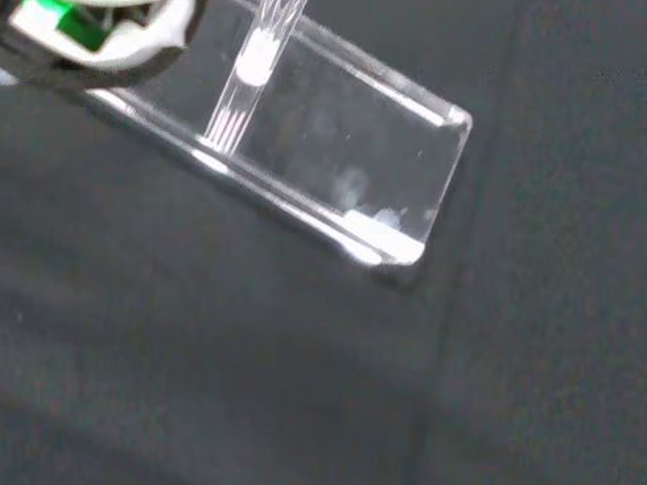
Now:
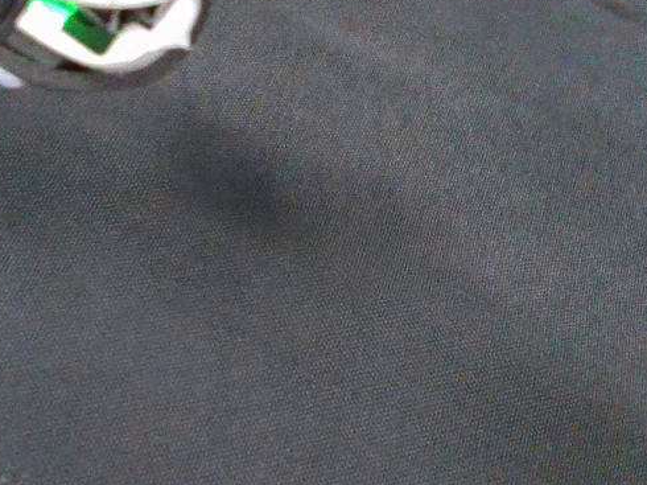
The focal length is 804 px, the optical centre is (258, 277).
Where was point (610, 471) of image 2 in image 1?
out of view
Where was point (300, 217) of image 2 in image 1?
[149, 452]
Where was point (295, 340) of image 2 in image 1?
out of view
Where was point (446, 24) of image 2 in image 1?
[260, 297]
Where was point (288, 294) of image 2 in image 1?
out of view
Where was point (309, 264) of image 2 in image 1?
out of view
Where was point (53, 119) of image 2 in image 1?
out of view
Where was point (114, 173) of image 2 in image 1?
[28, 432]
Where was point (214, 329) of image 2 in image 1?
out of view
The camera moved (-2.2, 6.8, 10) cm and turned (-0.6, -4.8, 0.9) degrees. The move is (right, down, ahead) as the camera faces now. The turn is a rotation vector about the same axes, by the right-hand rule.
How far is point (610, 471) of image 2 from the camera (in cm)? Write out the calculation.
Match in image 1: out of view, so can't triangulate
Depth by eye ≈ 16.1 cm
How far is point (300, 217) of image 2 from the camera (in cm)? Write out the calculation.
Match in image 1: (149, 452)
Lens distortion: small
With the camera's turn undone = (149, 452) rotated by (0.6, 4.8, -0.9) degrees = (220, 443)
Disparity in y = 443 − 217 = 226 px
Pixels from centre = 443 − 277 = 166 px
Depth = (focal length × move down − pixels from centre × move ahead) / disparity = (804 × 6.8 − 166 × 10) / 226 = (5467.2 − 1660) / 226 = 3807.2 / 226 = 16.8 cm
